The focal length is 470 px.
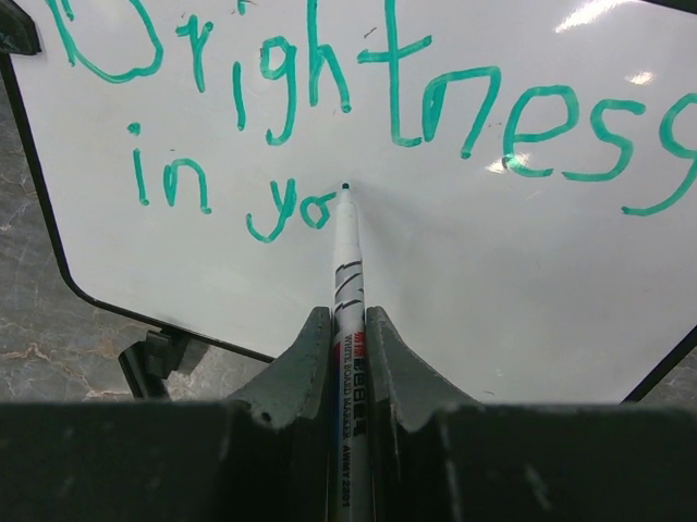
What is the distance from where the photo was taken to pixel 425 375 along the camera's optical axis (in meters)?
0.088

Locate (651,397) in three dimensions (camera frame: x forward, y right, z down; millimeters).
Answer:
(273, 179, 81)

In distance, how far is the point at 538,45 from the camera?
0.140 meters

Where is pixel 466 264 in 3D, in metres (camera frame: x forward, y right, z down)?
(0.194, 0.049, 0.002)

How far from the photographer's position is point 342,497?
0.093 metres

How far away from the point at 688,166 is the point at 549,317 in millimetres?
78

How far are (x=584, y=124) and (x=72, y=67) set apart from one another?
189 millimetres

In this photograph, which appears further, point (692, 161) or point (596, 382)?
point (596, 382)

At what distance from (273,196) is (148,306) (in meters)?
0.112

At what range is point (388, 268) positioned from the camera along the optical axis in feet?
0.673

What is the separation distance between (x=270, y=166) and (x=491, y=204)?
0.288ft

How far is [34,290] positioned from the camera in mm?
295

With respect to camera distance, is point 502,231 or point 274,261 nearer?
point 502,231

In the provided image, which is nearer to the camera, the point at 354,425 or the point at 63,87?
the point at 354,425

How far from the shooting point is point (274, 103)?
0.173 metres

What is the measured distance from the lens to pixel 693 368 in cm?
27.5

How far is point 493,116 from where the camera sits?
15.7 cm

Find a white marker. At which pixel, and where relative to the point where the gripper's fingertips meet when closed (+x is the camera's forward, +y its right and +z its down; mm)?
(346,256), offset (2, -2, -19)
